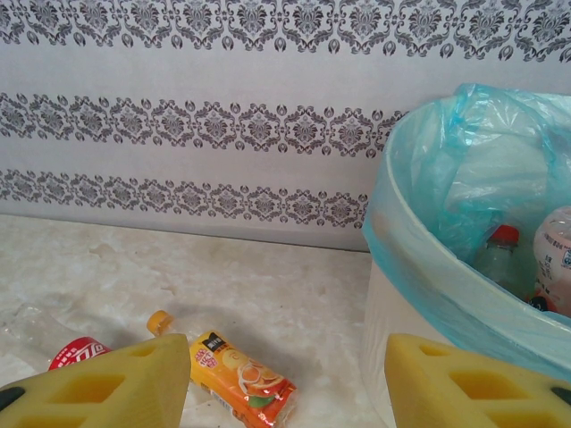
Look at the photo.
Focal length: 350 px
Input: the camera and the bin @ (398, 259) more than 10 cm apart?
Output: Yes.
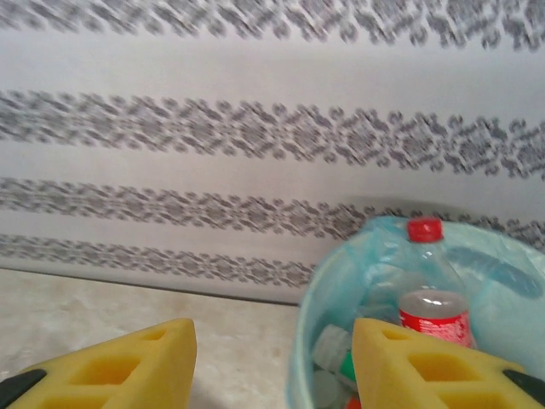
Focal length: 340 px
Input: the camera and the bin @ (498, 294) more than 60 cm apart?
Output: No.
